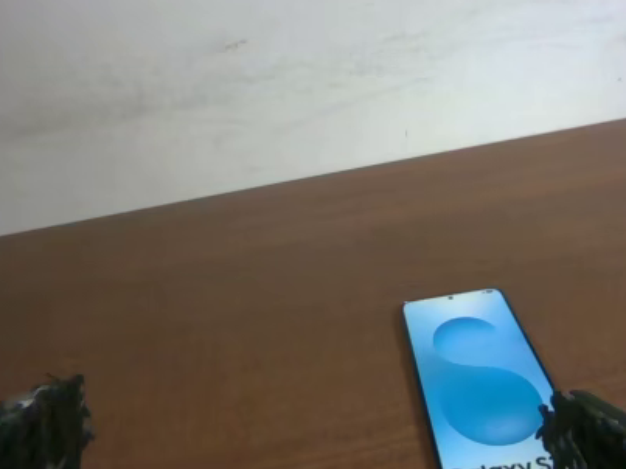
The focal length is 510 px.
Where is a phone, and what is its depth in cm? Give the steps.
Position in the image: (485, 382)
Opposite edges: (427, 413), (550, 385)
Span in the image = sqrt((550 - 427)**2 + (413 - 385)**2) = 126 px
True span ~ 7.4 cm
Depth = focal length * true span / span in the image = 510 * 7.4 / 126 = 30.0 cm
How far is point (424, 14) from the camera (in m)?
0.549
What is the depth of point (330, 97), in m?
0.585
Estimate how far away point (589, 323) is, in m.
0.337
